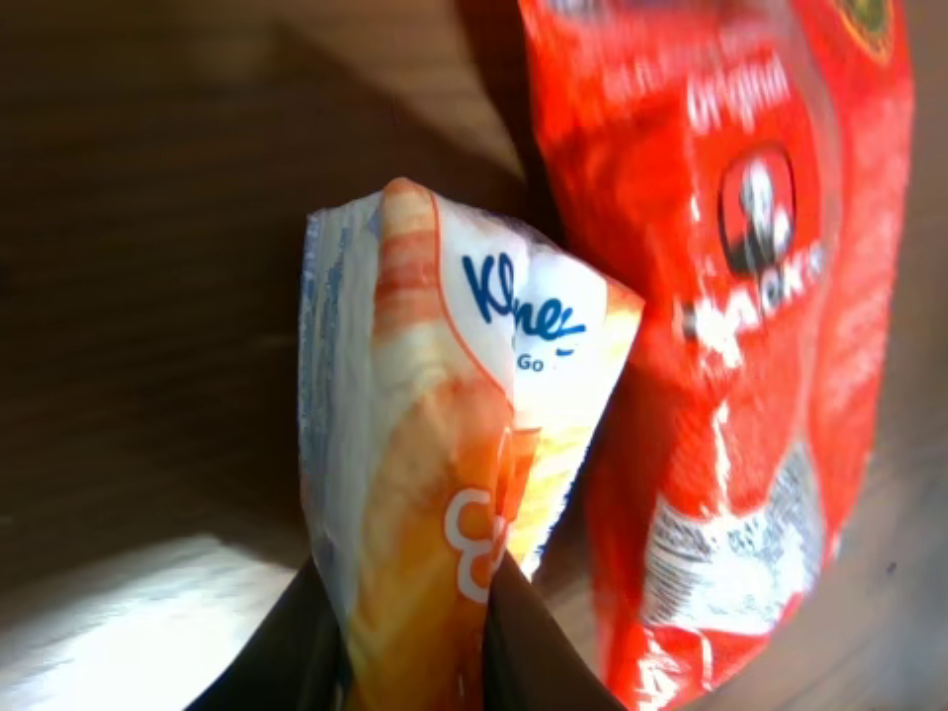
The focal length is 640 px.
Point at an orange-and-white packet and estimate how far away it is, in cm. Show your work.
Location: (467, 332)
Edge pixels: (339, 624), (495, 216)
Apparent size = √((495 − 339)² + (624 − 216)²) = 437 px
True size ≈ 5.1 cm
Depth = focal length × true size / apparent size = 640 × 5.1 / 437 = 7.5 cm
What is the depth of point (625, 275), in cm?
10.7
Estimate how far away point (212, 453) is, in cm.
9.7
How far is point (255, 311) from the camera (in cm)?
9.5
